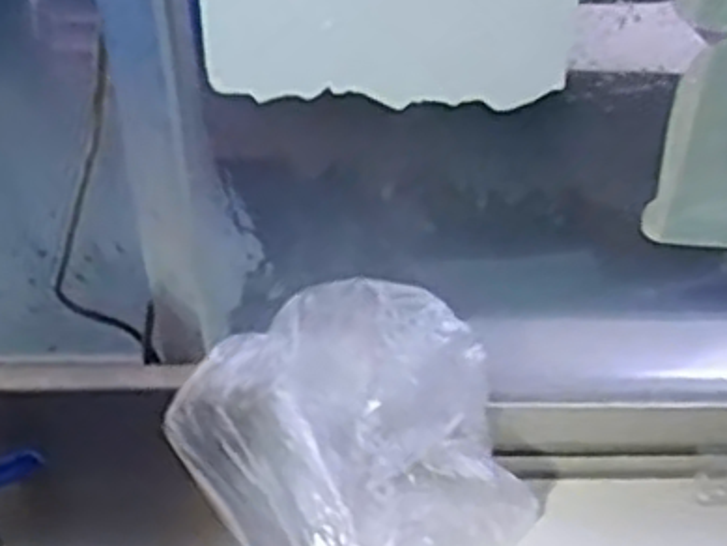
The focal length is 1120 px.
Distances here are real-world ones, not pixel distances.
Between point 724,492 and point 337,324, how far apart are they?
1.131 feet

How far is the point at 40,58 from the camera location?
4.756ft

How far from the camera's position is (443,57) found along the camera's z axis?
64.8 cm

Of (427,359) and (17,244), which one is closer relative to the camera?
(427,359)

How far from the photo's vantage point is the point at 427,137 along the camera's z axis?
690mm

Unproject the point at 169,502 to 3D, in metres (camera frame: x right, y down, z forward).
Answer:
(-0.138, 0.163, 0.805)

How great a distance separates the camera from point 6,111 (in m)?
1.479

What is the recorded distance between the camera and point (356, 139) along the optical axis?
711 millimetres

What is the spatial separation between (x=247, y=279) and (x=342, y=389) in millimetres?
102

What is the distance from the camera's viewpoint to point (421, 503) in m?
0.703

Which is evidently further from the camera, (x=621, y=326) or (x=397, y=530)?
(x=621, y=326)

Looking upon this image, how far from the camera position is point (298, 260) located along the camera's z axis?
0.857 m

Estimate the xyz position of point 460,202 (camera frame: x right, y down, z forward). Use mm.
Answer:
(64, -46, 736)

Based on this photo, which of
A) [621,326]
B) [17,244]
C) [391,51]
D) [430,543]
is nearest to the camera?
[391,51]

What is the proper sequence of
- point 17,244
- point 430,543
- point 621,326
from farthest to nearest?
point 621,326 → point 17,244 → point 430,543

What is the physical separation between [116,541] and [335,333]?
22.8 centimetres

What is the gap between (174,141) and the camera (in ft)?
2.234

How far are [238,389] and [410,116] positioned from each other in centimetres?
20.1

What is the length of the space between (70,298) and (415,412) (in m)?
0.277

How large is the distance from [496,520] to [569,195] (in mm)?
220

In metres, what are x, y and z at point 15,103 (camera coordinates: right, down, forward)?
(-0.441, -0.214, 1.481)

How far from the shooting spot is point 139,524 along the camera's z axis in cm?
81.4

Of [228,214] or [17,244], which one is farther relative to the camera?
[17,244]
